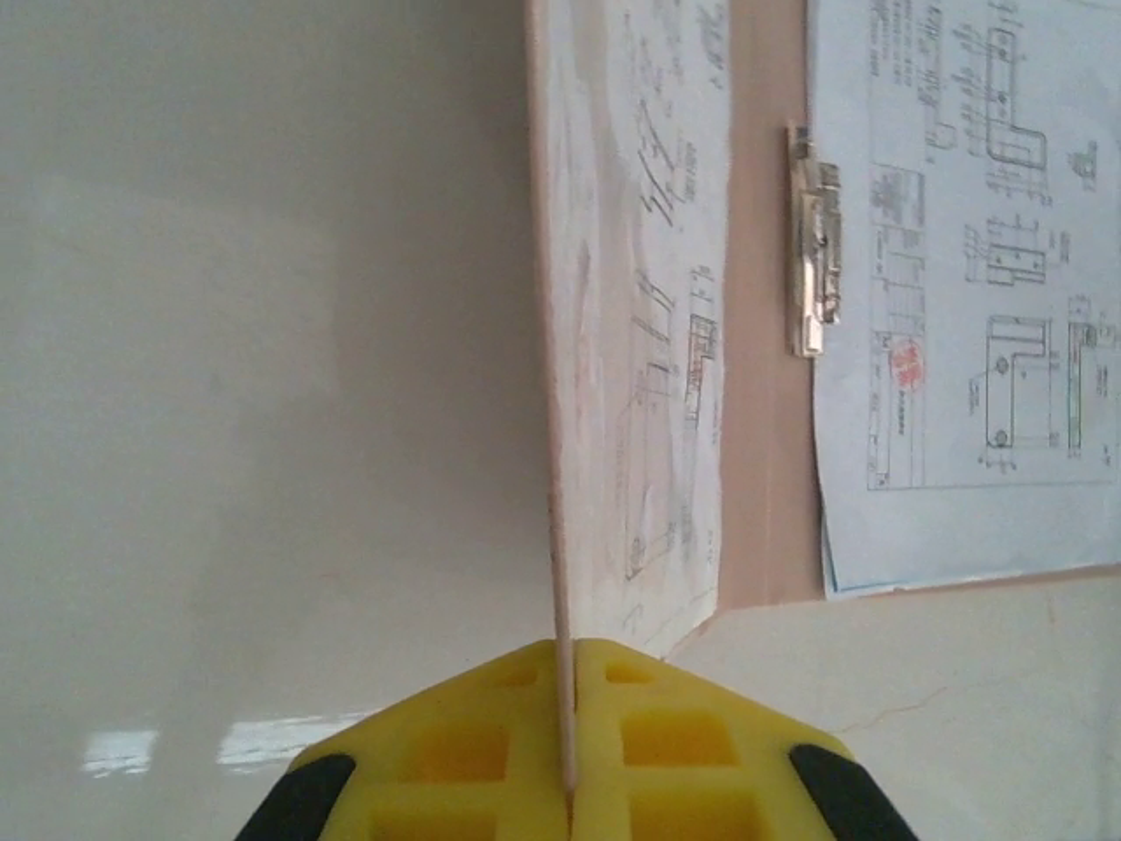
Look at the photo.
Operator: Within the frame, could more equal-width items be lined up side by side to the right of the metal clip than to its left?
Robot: no
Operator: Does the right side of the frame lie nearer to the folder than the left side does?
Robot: yes
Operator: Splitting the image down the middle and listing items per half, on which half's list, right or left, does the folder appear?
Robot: right
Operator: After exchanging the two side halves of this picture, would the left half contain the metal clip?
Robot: yes
